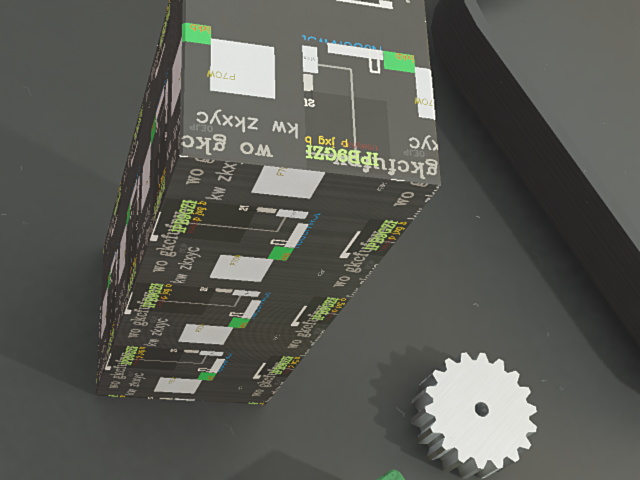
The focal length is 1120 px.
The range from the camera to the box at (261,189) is 0.30 meters.
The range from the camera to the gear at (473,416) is 0.48 meters.
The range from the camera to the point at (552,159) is 0.54 meters.
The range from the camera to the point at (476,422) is 0.48 meters.
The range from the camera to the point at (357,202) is 0.31 meters.
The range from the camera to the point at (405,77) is 0.31 meters.
